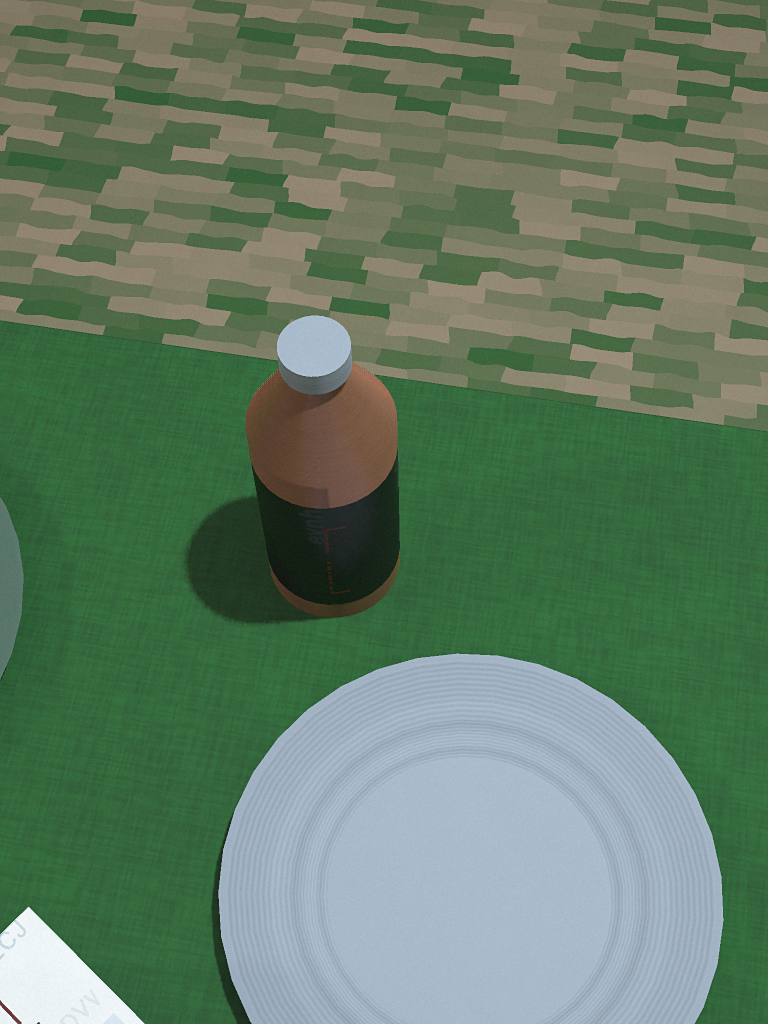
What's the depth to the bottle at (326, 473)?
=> 66.0 cm
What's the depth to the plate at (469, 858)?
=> 71.3 cm
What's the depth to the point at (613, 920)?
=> 69.8 cm
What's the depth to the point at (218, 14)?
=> 227.2 cm
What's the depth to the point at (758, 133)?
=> 214.4 cm
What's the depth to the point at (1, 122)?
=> 217.8 cm
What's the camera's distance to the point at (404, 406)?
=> 83.7 cm
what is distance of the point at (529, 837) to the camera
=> 71.7 cm
